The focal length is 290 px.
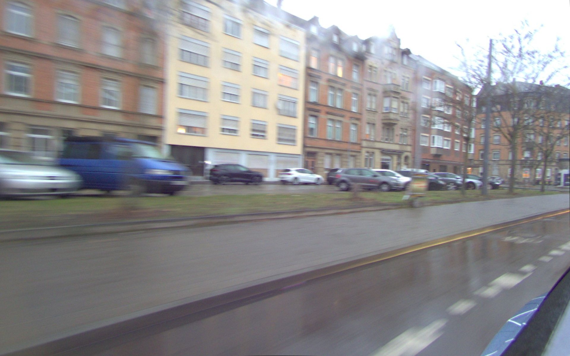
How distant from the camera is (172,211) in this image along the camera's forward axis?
6749 millimetres

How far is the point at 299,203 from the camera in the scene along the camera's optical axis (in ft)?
29.5

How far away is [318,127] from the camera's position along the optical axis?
31.6 meters

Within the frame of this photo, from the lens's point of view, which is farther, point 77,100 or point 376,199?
point 77,100

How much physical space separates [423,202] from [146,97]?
1025 centimetres

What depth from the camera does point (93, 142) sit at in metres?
9.85

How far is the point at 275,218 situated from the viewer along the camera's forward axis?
7.46 meters

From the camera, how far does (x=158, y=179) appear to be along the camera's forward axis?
9.04 metres

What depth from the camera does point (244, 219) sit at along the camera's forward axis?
23.0ft

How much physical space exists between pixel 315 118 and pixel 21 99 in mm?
23725

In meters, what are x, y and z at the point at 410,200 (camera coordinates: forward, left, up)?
(11.10, -4.87, -0.93)

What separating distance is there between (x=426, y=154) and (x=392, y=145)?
769 centimetres

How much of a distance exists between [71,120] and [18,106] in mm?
2565

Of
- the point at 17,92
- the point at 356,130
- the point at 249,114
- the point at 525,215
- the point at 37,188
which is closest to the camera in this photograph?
the point at 37,188

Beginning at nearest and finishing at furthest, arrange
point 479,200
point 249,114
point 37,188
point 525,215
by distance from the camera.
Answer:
point 37,188, point 525,215, point 479,200, point 249,114

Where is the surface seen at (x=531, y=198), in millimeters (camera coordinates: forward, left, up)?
(16338, -13876, -1287)

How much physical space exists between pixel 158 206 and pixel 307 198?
4997mm

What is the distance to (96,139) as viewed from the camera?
9.76 meters

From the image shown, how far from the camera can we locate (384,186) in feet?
56.4

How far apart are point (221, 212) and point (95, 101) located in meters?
17.4

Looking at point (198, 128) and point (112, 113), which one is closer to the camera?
point (112, 113)

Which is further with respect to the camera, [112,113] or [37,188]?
[112,113]

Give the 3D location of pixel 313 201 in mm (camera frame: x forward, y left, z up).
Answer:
(9553, -1036, -845)
